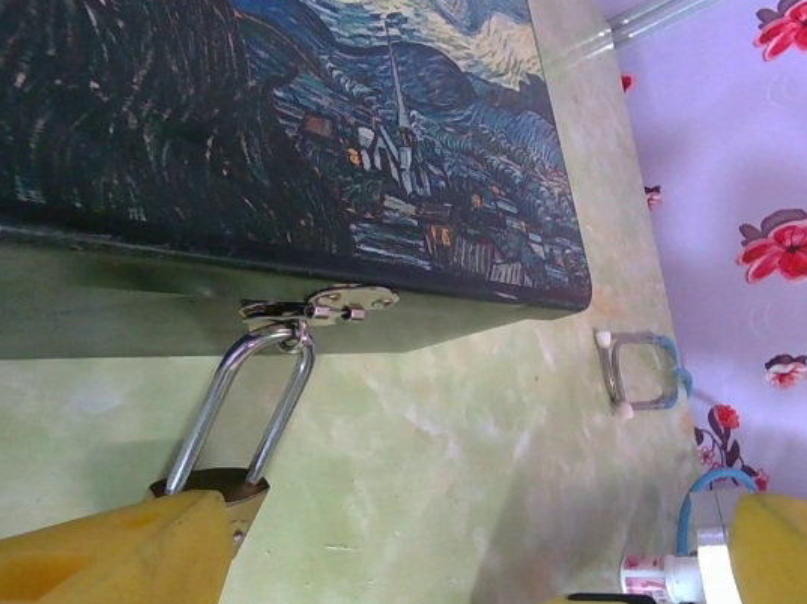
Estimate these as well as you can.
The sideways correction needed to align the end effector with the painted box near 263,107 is 1.6 inches to the left.
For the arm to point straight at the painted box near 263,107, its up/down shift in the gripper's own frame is 2.0 inches up.
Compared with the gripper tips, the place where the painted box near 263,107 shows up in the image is higher.
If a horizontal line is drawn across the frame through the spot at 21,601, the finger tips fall above it.
